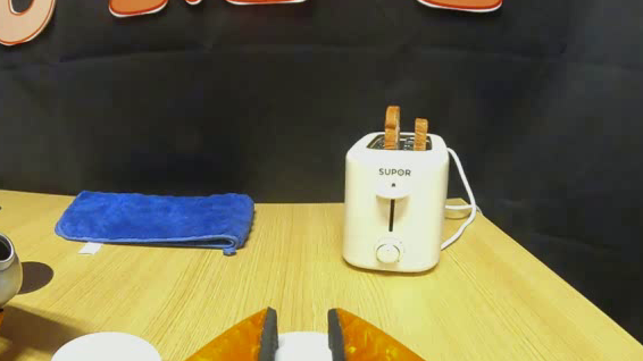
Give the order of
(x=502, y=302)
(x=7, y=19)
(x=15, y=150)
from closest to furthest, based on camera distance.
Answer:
1. (x=502, y=302)
2. (x=7, y=19)
3. (x=15, y=150)

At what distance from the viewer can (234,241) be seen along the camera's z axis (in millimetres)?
509

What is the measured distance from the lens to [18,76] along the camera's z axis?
1.799 ft

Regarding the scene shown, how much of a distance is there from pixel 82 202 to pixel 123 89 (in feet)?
0.86

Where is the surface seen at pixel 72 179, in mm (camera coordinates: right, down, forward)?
(-544, 9, 661)

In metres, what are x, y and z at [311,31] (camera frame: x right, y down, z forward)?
(-0.013, -0.268, 0.532)

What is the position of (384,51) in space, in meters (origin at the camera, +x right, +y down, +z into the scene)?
(0.104, -0.232, 0.542)

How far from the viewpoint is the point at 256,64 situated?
0.56 meters

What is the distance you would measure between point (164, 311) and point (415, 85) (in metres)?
0.52

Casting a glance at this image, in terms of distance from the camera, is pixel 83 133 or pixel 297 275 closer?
pixel 297 275

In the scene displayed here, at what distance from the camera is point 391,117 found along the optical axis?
0.47 metres

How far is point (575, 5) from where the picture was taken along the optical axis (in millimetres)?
449

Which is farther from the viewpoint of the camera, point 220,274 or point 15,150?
point 15,150

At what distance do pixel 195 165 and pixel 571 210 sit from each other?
70.9 centimetres

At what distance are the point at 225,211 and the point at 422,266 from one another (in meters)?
0.34

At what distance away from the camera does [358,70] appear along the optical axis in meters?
0.56

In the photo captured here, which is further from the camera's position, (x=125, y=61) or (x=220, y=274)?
(x=125, y=61)

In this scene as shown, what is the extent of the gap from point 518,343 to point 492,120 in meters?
0.44

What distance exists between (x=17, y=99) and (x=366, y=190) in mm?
765

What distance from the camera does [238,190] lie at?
669mm

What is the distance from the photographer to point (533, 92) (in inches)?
21.38

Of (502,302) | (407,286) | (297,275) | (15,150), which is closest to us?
(502,302)

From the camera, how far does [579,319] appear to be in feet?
0.92
